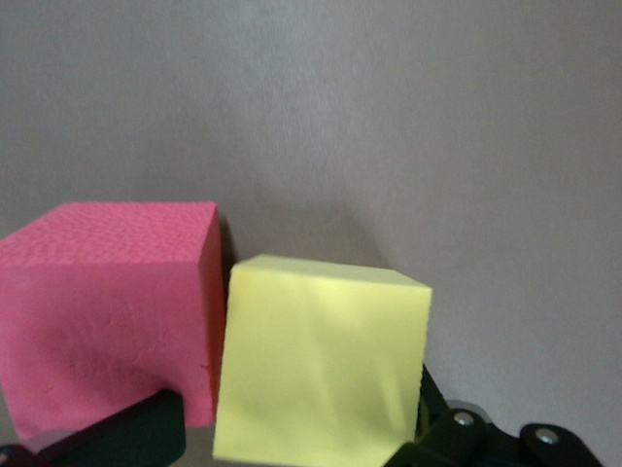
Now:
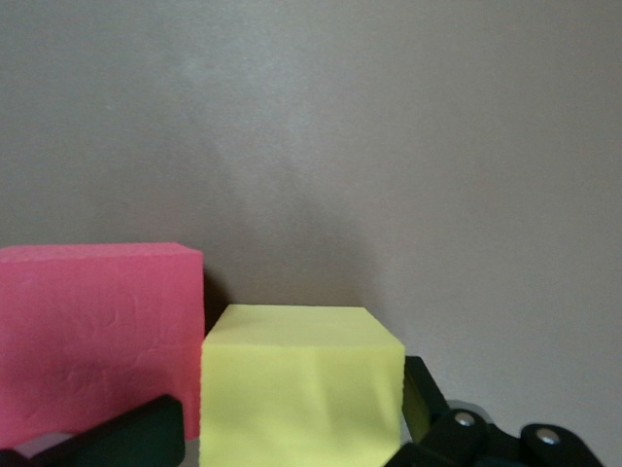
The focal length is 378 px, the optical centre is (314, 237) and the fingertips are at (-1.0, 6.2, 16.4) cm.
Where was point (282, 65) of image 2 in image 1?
[335, 11]
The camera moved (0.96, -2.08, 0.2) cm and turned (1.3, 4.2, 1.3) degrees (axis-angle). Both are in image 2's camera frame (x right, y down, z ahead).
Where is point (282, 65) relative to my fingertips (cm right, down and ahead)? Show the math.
In image 1: (335, 11)
Lens distortion: small
Corrected for the turn = (335, 11) rotated by (-1.3, -4.2, -1.3) degrees = (302, 23)
Parallax in y = 23 - 65 = -42 px
Pixels from centre = 23 - 237 = -214 px
Depth = (focal length * move down - pixels from centre * move ahead) / parallax = (378 * (-2.08) - (-214) * 0.2) / (-42) = (-786.24 - (-42.8)) / (-42) = -743.44 / (-42) = 17.7 cm
Right of the camera = (x - centre x) * depth / focal length = (282 - 314) * 17.7 / 378 = -1.5 cm
Down from the camera = (y - centre y) * depth / focal length = (65 - 237) * 17.7 / 378 = -8.1 cm
Offset = (right, down, depth) - fingertips = (-1.5, -8.1, 17.7) - (-1.0, 6.2, 16.4) = (-0.5, -14.3, 1.3) cm
Between the fingers? no
